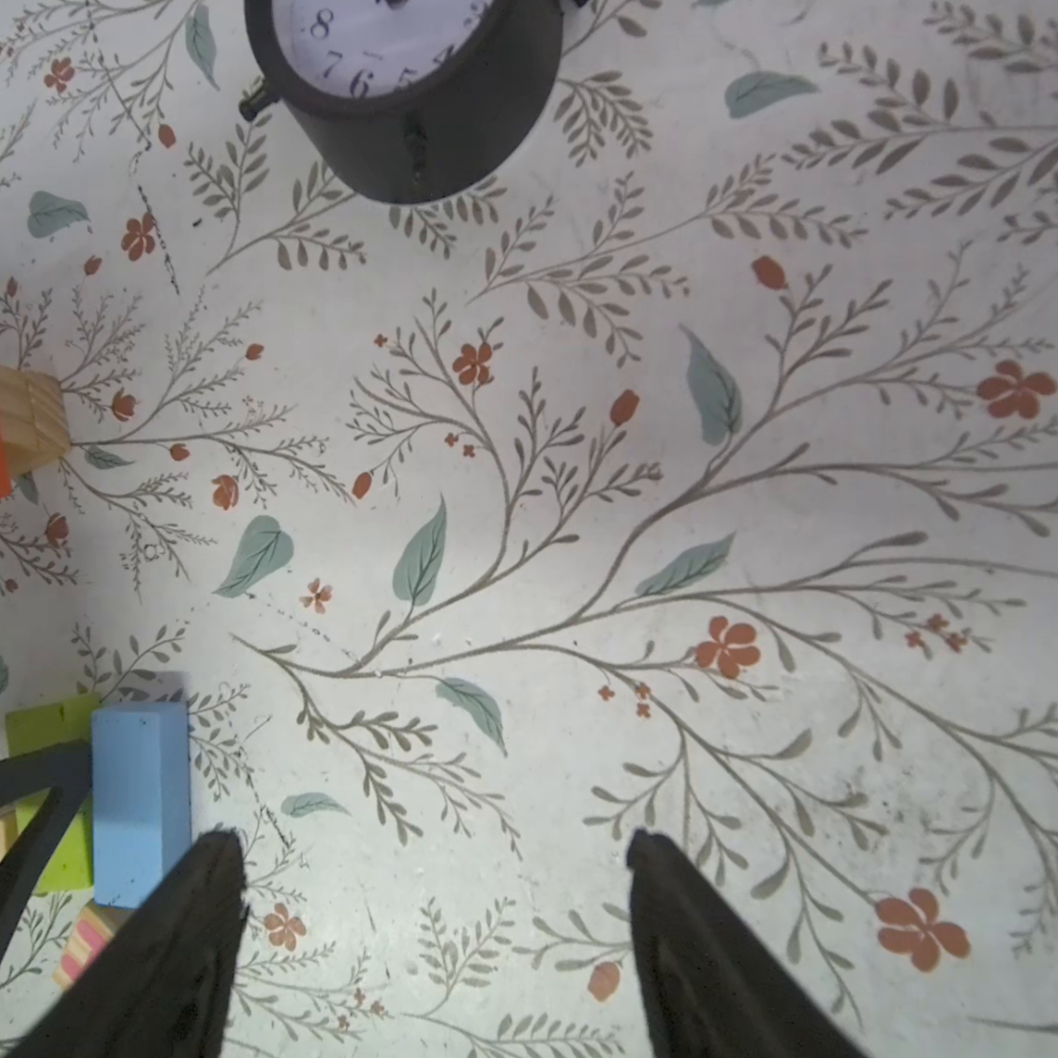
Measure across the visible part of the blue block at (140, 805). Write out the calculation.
Actual size: about 3.3 cm
Opposite edges: (92, 805), (189, 805)
Size in pixels = 189 - 92 = 97 px
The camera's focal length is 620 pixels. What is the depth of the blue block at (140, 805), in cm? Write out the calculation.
Distance from the camera = focal length * actual size / size in pixels = 620 * 3.3 / 97 = 21.1 cm
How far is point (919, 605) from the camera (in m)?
0.157
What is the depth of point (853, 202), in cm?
16.6
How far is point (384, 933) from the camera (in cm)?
19.5
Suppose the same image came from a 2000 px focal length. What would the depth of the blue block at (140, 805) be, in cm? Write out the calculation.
Distance from the camera = focal length * actual size / size in pixels = 2000 * 3.3 / 97 = 68.0 cm
